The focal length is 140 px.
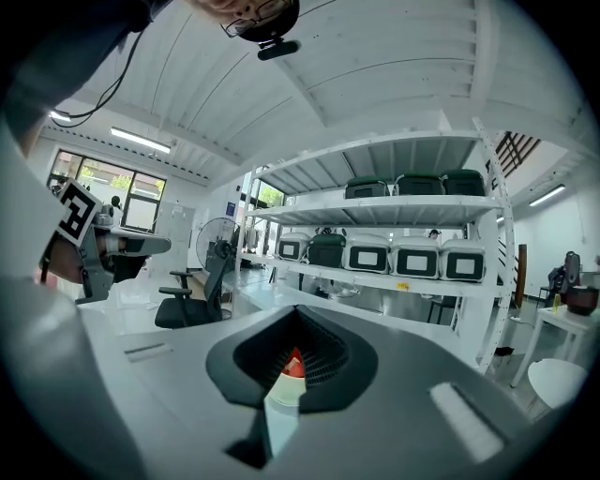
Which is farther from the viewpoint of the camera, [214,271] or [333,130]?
[333,130]

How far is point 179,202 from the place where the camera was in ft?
10.052

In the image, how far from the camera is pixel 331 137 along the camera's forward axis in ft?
5.146

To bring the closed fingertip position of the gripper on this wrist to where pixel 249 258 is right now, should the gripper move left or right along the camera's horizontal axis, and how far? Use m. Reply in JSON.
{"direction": "left", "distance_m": 0.435}

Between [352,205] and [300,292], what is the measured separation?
3.732ft

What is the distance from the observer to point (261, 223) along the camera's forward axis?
598.9 cm

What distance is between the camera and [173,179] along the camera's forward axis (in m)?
2.898

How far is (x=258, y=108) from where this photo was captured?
1.429m

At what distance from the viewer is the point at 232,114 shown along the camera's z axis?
1507 mm

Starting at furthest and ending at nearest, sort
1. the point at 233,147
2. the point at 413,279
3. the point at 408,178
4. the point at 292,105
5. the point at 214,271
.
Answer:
the point at 233,147
the point at 292,105
the point at 214,271
the point at 408,178
the point at 413,279

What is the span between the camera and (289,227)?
185.9 cm

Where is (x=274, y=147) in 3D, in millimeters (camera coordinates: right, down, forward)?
(-401, -1477, 2096)

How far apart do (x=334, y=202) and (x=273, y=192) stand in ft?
19.572

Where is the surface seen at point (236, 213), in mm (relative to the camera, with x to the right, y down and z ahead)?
(-2135, -797, 4607)

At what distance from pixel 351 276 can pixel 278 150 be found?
7.194 ft

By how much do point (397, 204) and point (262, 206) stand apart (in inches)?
229.05

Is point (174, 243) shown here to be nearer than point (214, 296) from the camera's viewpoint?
No

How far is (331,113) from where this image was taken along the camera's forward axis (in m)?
1.433

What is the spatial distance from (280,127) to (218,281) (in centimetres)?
216.6

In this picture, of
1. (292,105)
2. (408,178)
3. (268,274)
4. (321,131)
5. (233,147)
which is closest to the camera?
(408,178)

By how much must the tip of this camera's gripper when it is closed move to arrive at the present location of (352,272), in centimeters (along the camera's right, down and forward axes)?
(34.1, 16.8, 70.7)

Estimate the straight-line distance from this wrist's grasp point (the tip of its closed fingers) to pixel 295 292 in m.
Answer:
1.498

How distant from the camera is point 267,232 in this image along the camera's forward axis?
20.001 feet

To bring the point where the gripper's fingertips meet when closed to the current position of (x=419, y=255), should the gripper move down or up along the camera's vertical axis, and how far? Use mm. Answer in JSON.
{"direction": "down", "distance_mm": 56}

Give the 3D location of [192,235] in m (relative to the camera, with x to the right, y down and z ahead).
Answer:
(-2.800, -0.012, 3.213)

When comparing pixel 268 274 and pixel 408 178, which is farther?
pixel 268 274

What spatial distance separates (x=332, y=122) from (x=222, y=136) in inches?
71.59
